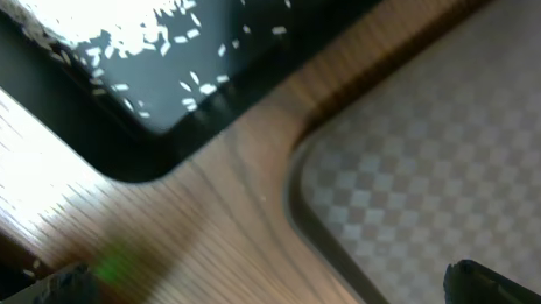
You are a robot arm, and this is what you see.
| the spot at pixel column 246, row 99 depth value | 0.183m |
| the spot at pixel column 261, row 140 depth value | 0.223m |
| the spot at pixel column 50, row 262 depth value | 0.235m |
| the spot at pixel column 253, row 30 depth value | 0.196m |
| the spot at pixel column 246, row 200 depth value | 0.236m |
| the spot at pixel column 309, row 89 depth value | 0.215m |
